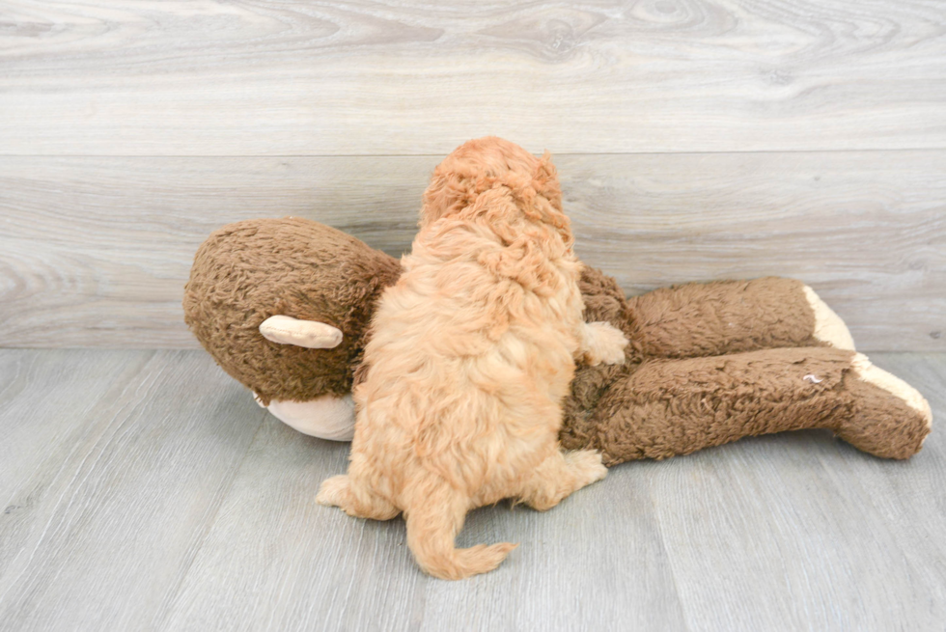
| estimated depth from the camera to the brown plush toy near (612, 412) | 635 mm |
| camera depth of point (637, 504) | 593 mm |
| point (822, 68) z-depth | 659 mm |
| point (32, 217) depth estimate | 744 mm |
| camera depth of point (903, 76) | 661 mm |
